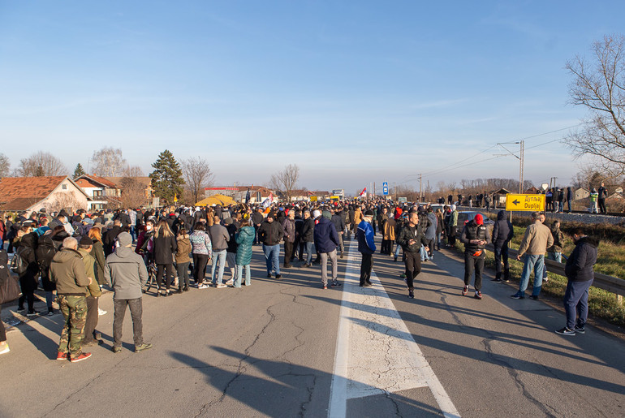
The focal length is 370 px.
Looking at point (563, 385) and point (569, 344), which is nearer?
point (563, 385)

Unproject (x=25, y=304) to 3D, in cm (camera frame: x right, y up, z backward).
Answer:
(-676, -226, -879)

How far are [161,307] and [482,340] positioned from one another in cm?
652

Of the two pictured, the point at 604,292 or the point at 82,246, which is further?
the point at 604,292

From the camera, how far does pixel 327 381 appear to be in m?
4.65

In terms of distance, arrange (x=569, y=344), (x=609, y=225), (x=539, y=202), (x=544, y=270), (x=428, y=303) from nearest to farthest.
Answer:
(x=569, y=344) < (x=428, y=303) < (x=544, y=270) < (x=539, y=202) < (x=609, y=225)

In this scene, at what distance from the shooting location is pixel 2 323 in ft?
18.9

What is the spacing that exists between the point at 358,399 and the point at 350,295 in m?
4.81

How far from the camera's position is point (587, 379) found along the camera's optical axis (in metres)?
4.67

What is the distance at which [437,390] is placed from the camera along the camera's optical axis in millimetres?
4398

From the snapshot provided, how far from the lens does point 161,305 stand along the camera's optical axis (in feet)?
27.8

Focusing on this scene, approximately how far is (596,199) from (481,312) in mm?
26193

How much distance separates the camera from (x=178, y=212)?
66.6 feet

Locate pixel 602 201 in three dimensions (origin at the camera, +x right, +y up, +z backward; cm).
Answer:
(1976, 50, -2541)

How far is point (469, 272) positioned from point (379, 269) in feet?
12.7

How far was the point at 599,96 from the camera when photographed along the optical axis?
32.2 metres

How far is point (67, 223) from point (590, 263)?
1404cm

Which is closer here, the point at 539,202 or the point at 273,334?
the point at 273,334

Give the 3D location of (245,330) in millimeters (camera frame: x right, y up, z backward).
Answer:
(-1172, -2131, -6531)

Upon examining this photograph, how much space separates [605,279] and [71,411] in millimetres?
9342

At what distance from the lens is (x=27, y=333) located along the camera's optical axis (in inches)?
264

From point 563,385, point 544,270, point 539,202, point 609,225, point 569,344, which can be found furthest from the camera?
point 609,225

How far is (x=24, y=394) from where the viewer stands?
14.8 feet
